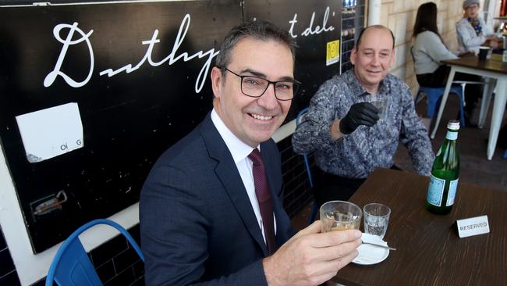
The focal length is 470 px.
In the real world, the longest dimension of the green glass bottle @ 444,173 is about 257 mm.
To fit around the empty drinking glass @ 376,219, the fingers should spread 62 mm.
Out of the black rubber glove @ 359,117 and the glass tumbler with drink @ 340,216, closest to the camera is the glass tumbler with drink.
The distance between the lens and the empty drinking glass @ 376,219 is 1179 mm.
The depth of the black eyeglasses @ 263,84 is 1128 mm.
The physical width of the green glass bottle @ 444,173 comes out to 76 mm.
